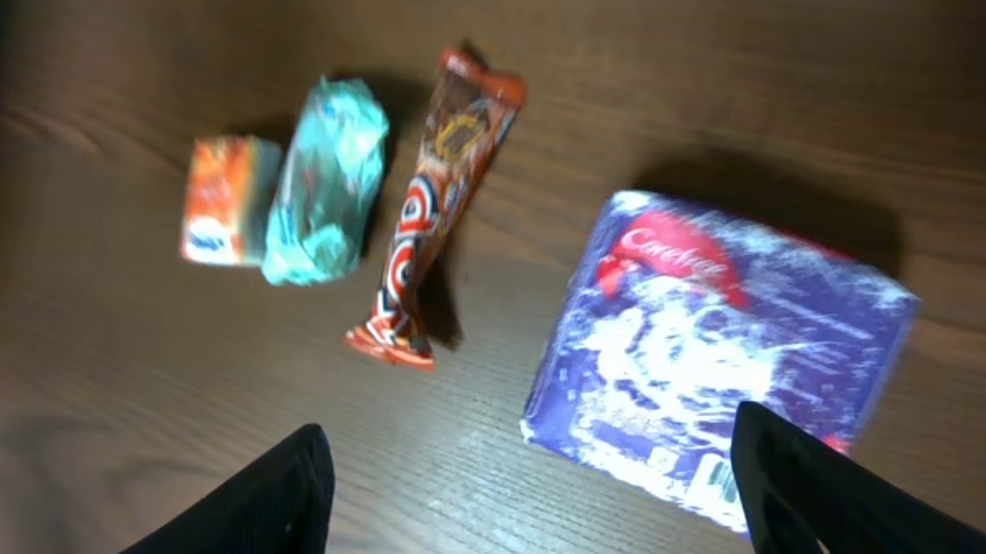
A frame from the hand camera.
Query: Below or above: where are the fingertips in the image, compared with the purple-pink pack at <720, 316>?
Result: below
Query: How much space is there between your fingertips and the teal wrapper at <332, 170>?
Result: ~232 mm
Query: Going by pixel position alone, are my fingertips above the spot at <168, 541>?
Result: yes
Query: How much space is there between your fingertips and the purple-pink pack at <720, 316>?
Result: ~138 mm
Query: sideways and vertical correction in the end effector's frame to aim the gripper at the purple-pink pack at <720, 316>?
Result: 79 mm right / 33 mm down
